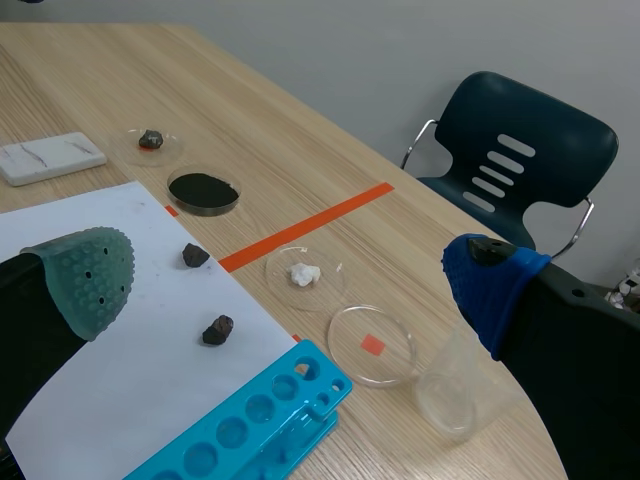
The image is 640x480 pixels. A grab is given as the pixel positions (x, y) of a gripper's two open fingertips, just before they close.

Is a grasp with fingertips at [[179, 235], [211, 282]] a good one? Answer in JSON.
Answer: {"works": true}

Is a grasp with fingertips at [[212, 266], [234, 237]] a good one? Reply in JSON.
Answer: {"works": false, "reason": "slips"}

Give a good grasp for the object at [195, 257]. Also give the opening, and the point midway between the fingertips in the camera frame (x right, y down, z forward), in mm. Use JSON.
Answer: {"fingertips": [[171, 259], [218, 261]], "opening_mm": 47, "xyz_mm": [-135, 24, 405]}

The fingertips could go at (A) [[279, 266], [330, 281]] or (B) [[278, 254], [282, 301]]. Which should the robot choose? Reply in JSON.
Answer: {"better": "A", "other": "misses"}

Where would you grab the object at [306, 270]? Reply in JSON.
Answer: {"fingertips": [[275, 283], [330, 270]]}

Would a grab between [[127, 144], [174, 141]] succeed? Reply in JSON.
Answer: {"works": true}

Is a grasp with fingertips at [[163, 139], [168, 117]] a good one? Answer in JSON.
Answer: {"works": false, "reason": "finger_hits_object"}

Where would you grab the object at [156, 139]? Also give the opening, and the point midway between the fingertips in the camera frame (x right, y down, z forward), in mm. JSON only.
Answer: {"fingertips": [[130, 139], [172, 145]], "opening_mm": 54, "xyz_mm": [-238, -130, 529]}

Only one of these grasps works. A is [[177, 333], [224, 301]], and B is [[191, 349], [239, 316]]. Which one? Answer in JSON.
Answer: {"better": "B", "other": "misses"}

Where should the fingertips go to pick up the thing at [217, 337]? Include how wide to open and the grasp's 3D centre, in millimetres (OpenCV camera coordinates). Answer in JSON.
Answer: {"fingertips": [[205, 321], [234, 350]], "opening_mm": 39, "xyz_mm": [-96, 87, 349]}

